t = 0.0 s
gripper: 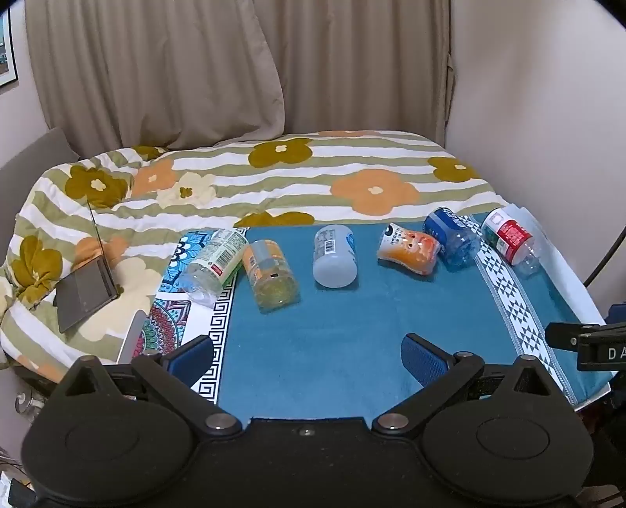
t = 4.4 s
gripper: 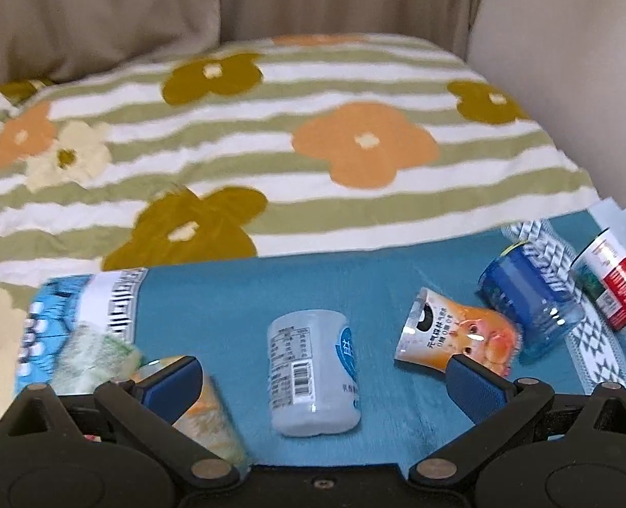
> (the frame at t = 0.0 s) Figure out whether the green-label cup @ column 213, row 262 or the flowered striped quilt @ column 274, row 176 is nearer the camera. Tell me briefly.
Going with the green-label cup.
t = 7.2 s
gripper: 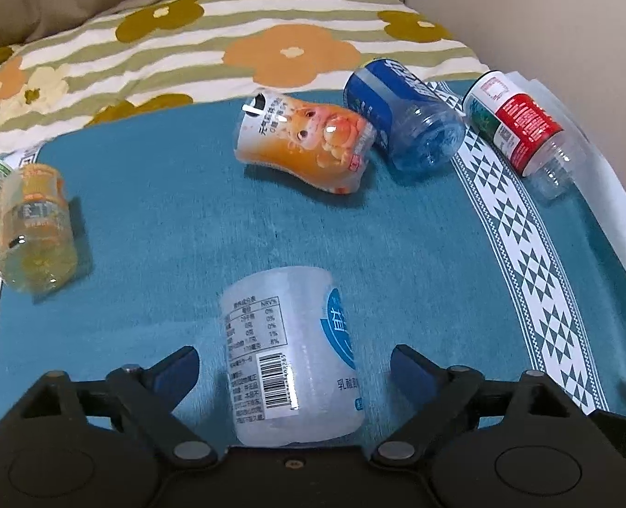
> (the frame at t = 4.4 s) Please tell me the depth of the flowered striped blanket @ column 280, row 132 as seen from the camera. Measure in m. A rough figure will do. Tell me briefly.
Somewhere near 0.76 m.
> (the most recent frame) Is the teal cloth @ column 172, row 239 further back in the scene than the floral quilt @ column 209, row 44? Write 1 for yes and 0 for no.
0
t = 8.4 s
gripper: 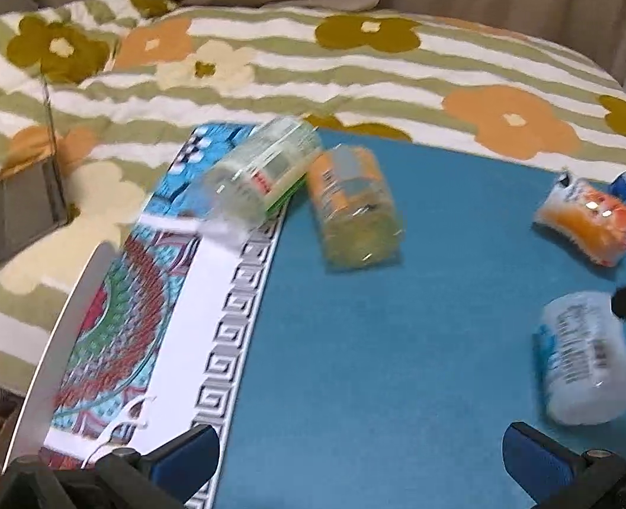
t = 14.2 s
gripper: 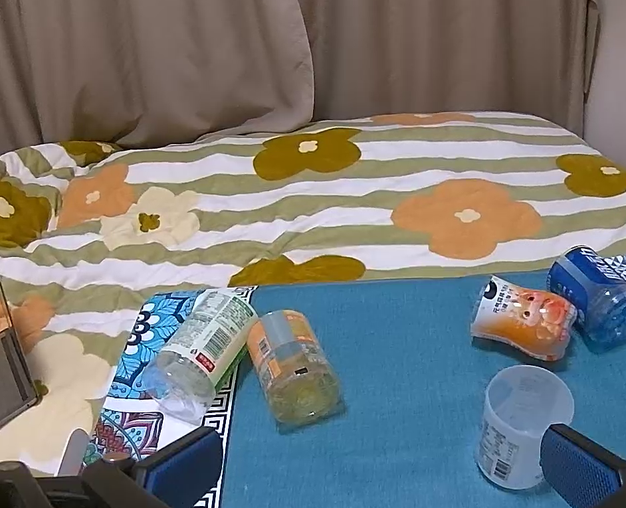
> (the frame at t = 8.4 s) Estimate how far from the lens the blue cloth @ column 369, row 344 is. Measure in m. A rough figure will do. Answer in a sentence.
It's about 0.29 m away.
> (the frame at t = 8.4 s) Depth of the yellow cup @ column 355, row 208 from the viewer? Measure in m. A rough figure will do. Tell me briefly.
Roughly 0.30 m from the viewpoint.
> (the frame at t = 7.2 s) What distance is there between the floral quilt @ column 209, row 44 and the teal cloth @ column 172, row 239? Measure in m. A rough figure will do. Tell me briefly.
About 0.67 m.
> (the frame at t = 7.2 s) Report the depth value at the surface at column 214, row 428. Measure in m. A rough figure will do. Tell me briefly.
Looks like 0.17 m.
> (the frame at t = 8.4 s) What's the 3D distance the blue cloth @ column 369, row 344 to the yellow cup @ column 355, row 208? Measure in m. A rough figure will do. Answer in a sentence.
It's about 0.09 m.
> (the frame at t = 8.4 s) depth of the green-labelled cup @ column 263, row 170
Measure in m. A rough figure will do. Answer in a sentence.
The camera is 0.33 m from the green-labelled cup @ column 263, row 170.
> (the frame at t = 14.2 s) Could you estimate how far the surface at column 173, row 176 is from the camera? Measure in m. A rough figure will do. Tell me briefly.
1.22 m from the camera.
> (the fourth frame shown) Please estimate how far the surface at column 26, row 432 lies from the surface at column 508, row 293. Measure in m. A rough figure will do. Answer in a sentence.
My estimate is 0.36 m.
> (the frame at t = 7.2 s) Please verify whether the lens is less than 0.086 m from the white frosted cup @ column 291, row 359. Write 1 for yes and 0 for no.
0
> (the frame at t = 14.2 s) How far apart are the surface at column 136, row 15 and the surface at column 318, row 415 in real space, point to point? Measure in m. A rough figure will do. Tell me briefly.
About 1.34 m, straight-line.
